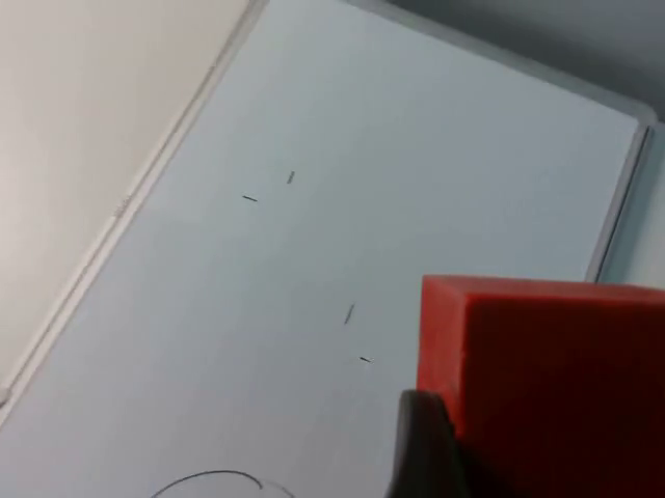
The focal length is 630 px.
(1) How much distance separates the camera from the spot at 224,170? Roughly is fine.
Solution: 58 cm or so.
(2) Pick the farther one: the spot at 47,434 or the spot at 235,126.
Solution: The spot at 235,126 is further away.
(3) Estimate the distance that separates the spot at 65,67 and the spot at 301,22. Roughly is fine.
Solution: I'd say 24 cm.
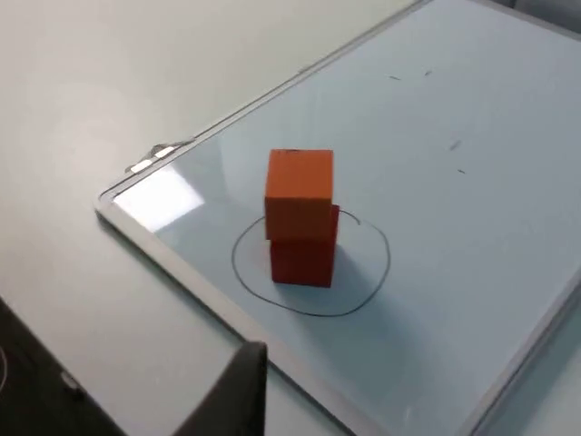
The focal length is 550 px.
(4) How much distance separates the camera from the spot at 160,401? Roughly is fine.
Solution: 40 cm or so.
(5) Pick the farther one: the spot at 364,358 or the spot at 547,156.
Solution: The spot at 547,156 is further away.
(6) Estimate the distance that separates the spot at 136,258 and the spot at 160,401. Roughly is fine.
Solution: I'd say 14 cm.
